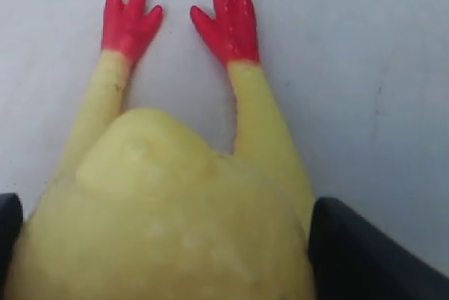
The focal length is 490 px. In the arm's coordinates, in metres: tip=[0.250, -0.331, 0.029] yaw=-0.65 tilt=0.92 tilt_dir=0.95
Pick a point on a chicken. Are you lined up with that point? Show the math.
Chicken: pixel (159, 250)
Spot straight below the gripper: (170, 229)
Error right in the image ≈ -0.002 m
Error up in the image ≈ -0.011 m
Image right, in the arm's axes = (cos(yaw), sin(yaw)) = (cos(-0.65), sin(-0.65)) = (0.796, -0.605)
Image up, in the arm's axes = (-sin(yaw), cos(yaw)) = (0.605, 0.796)
Move = error right * image right + error up * image up = -0.002 * (0.796, -0.605) + (-0.011) * (0.605, 0.796) = (-0.008, -0.008) m
New position = tip + move = (0.250, -0.331) + (-0.008, -0.008) = (0.242, -0.339) m
Distance to move = sqrt((-0.008)^2 + (-0.008)^2) = 0.011 m
Lined up (within 0.02 m)? 0.011 < 0.02, so yes
